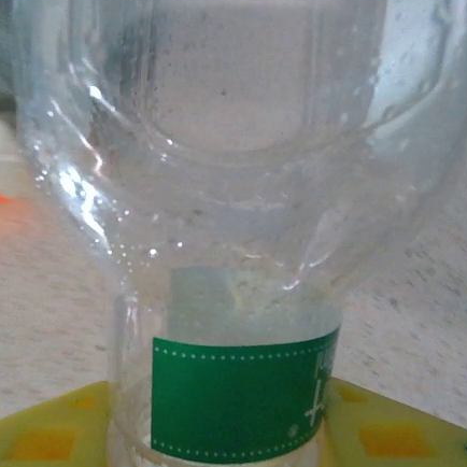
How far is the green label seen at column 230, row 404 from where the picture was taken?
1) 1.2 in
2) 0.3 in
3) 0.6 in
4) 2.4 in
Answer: 4)
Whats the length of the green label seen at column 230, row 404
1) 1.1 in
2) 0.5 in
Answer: 1)
